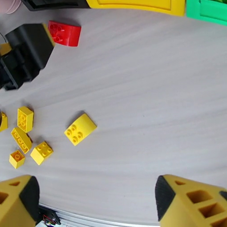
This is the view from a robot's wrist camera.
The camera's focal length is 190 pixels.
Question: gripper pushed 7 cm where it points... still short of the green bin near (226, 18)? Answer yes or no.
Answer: yes

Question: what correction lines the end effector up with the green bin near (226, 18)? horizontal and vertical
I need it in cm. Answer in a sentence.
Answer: Move the gripper 12.8 cm right and 8.6 cm up.

